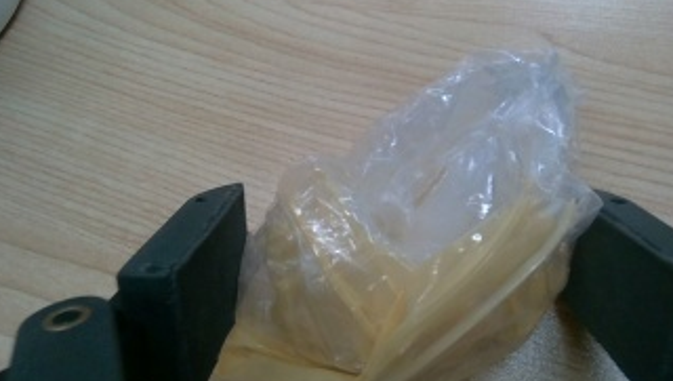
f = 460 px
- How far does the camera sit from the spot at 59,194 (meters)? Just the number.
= 0.140
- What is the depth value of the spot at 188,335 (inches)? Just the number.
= 2.7
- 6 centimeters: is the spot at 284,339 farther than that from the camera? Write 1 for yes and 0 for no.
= 1
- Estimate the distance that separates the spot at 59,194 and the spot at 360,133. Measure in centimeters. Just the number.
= 9.1
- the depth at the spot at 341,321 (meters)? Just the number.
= 0.080
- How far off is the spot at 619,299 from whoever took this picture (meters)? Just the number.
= 0.070
